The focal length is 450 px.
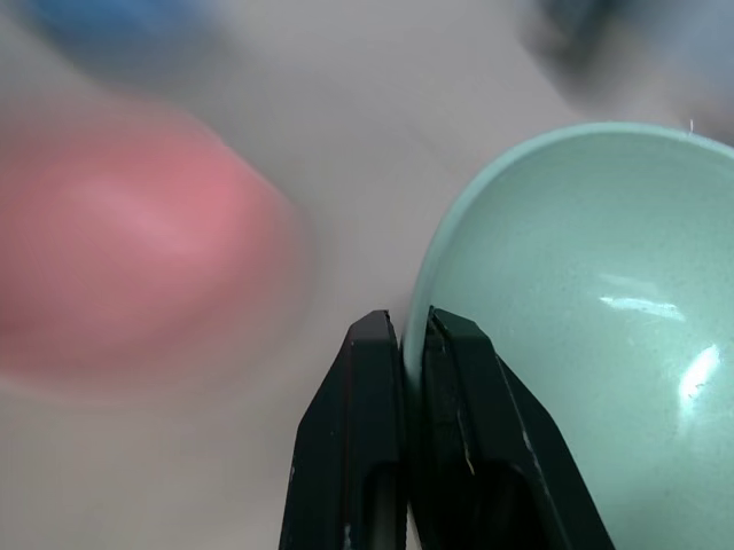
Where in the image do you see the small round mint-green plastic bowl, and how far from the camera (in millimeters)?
(585, 321), 128 millimeters

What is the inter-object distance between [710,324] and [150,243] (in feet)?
0.758

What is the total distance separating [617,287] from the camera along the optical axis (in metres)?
0.131

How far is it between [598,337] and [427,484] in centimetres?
8.8

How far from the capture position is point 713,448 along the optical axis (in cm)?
12.6

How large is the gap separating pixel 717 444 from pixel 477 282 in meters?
0.085

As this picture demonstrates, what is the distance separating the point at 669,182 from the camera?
0.116 m

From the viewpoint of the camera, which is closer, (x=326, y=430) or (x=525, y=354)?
(x=326, y=430)

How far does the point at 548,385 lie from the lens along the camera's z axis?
0.404 ft

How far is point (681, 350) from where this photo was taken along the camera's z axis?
13.2 centimetres

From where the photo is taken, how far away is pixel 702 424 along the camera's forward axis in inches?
5.03

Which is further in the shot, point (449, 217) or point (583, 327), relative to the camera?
point (583, 327)

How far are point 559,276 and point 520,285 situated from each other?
0.013 m

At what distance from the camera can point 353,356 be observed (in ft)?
0.233

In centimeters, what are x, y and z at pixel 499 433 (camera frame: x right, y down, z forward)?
(1.9, 2.1, 6.0)

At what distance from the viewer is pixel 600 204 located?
0.119 m

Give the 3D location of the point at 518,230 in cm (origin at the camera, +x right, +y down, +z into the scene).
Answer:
(4.0, -1.1, 11.5)
